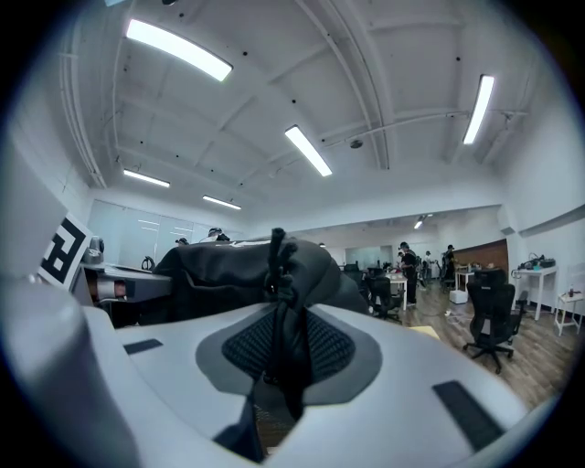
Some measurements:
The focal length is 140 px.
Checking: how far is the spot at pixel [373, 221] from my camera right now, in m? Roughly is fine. About 2.93 m.
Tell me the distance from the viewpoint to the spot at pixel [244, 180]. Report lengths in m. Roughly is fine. I'd estimate 3.95 m.
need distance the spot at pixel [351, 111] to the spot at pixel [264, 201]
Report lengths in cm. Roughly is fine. Approximately 383 cm.
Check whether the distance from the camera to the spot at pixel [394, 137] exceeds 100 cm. Yep.
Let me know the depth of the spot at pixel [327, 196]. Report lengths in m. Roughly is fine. Depth: 3.57 m.
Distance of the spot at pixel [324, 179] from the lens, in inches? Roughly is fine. Estimated at 145 in.
